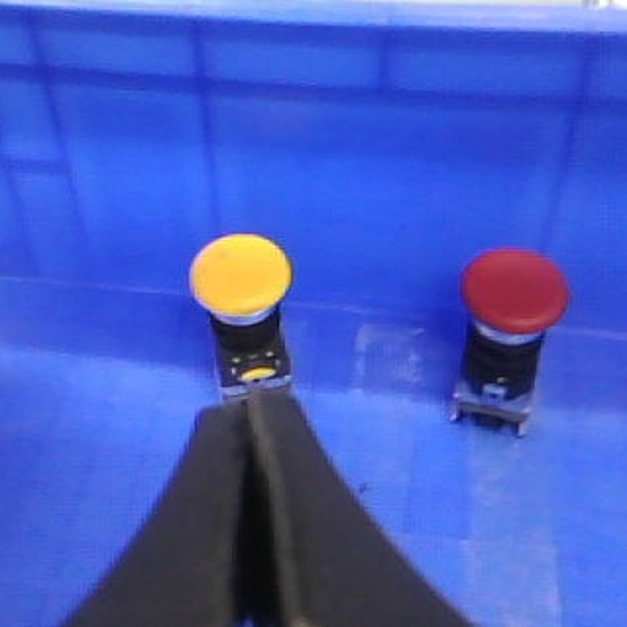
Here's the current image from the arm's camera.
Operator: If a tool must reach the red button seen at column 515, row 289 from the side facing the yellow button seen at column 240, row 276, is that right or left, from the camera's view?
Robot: left
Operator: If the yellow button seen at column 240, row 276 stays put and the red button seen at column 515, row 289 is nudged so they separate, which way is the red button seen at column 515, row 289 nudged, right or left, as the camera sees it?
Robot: right
